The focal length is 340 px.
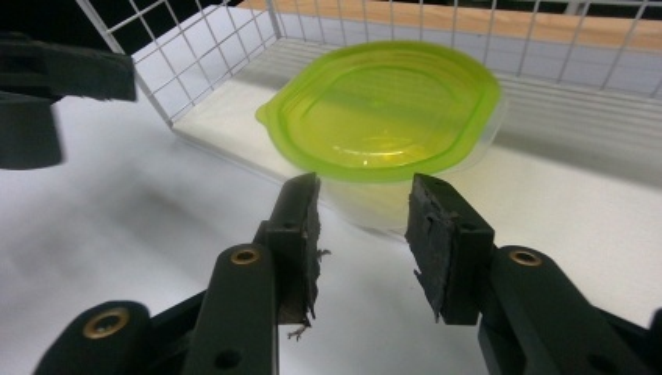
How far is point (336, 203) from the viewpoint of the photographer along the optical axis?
211mm

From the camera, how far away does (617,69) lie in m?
0.240

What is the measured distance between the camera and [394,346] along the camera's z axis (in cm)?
16.1

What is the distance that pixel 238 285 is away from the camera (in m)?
0.063

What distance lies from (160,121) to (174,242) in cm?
15.6

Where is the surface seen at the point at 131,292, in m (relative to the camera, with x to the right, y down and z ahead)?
(-0.123, 0.066, 0.209)

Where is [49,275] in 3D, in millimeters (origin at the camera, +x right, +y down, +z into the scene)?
(-192, 61, 230)

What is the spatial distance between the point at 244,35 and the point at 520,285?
415mm

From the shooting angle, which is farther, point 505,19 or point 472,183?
point 505,19

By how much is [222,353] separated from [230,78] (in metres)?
0.316

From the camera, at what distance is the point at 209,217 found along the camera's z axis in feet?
0.777

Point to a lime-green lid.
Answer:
[383, 110]

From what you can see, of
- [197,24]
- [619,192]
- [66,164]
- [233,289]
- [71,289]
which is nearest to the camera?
[233,289]

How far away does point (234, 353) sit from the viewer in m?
0.049

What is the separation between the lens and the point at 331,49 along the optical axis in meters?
0.324

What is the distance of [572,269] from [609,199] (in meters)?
0.048

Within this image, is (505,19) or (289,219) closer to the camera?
(289,219)

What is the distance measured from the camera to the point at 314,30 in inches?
14.30
